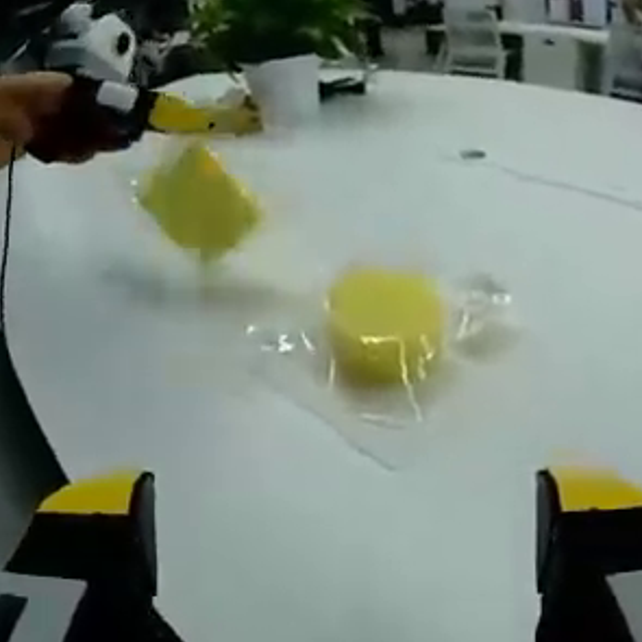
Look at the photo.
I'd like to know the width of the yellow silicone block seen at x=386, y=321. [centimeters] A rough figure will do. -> 7 cm
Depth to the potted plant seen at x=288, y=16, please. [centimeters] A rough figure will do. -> 74 cm
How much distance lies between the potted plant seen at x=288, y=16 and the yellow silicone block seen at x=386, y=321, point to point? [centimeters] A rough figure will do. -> 69 cm
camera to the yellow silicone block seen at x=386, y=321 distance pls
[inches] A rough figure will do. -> 11 in
